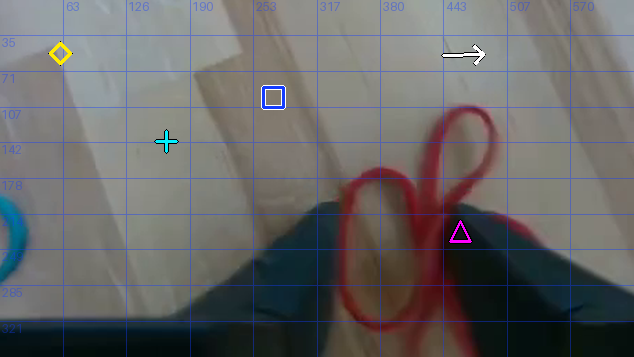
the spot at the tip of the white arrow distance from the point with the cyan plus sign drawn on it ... 0.069 m
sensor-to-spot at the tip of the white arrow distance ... 0.092 m
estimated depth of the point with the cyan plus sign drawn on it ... 0.097 m
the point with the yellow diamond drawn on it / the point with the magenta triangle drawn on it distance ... 0.091 m
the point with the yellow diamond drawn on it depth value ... 0.098 m
